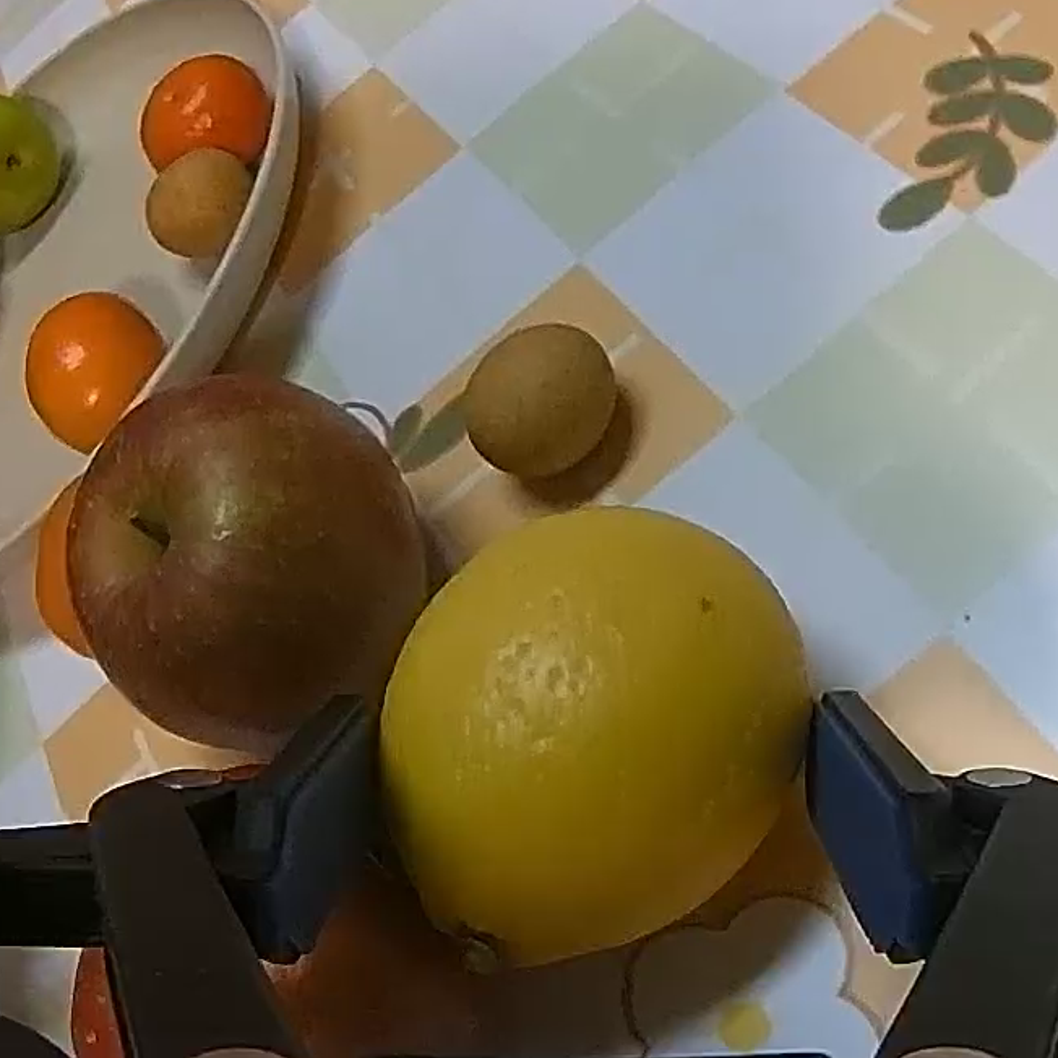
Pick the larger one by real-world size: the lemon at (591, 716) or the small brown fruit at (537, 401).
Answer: The lemon.
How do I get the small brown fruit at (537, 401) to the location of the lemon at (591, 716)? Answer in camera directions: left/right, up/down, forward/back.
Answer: Right 0.009 m; down 0.036 m; back 0.081 m.
